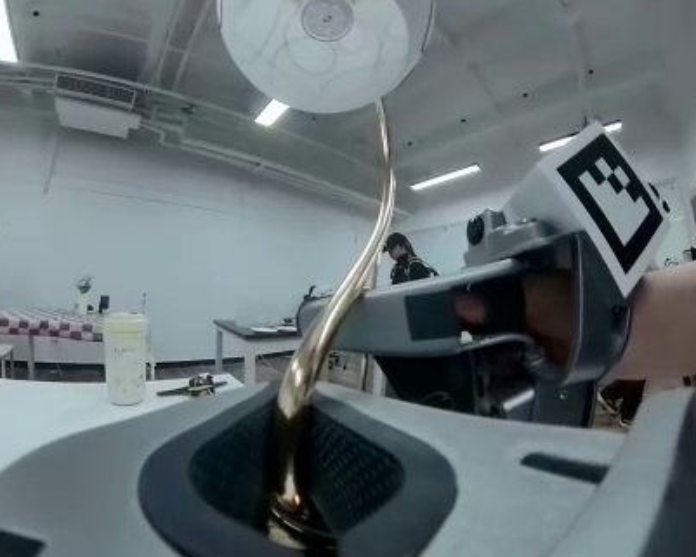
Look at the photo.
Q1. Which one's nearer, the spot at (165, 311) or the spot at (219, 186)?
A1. spot at (165, 311)

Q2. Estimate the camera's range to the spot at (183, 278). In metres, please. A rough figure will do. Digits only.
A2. 2.9

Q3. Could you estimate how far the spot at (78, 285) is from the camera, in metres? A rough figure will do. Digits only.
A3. 1.3

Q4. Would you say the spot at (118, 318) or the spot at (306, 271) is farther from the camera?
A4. spot at (306, 271)

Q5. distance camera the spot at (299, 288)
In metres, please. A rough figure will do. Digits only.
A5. 4.2

